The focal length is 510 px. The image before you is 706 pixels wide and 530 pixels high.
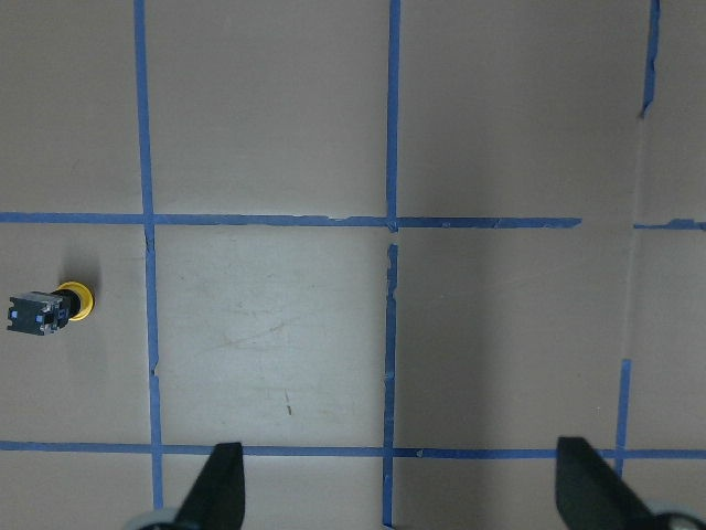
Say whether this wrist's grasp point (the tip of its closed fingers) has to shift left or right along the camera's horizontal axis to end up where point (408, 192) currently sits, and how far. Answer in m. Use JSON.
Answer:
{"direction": "right", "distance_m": 0.038}

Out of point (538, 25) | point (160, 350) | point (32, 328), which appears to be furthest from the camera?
point (160, 350)

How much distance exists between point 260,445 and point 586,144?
447 mm

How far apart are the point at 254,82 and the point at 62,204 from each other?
0.740 feet

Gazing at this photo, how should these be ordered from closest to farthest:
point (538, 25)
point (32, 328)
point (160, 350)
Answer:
point (32, 328) < point (538, 25) < point (160, 350)

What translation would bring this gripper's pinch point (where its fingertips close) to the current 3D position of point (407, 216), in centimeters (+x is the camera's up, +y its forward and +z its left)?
(10.5, 34.4, -3.7)

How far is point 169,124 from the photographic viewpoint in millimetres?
494

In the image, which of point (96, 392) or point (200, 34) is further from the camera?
point (96, 392)

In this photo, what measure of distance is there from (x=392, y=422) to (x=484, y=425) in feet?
0.316

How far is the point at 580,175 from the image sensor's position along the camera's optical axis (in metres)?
0.498

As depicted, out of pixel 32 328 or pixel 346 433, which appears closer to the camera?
pixel 32 328

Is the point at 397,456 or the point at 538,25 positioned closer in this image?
the point at 538,25

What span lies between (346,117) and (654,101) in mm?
296

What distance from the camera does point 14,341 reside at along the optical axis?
52.2 cm

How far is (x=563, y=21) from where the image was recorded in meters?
0.480

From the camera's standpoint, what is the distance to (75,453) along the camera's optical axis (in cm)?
53.6

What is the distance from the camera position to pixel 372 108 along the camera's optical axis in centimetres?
49.1

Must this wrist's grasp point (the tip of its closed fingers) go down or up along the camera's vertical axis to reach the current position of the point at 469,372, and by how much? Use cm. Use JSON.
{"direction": "down", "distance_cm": 5.3}

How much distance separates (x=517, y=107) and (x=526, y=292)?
180 millimetres

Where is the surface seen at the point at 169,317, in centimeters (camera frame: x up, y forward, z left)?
(-5.4, 51.8, 19.1)

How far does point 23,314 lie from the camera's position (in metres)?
0.442

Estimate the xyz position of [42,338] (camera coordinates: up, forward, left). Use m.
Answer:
(-0.076, 0.521, 0.323)

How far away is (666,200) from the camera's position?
1.644 ft

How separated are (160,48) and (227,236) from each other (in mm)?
189

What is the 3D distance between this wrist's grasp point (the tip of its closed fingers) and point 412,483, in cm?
41.8

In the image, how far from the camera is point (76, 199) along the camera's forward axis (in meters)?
0.503

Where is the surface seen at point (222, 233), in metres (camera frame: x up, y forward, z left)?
(0.030, 0.507, 0.135)
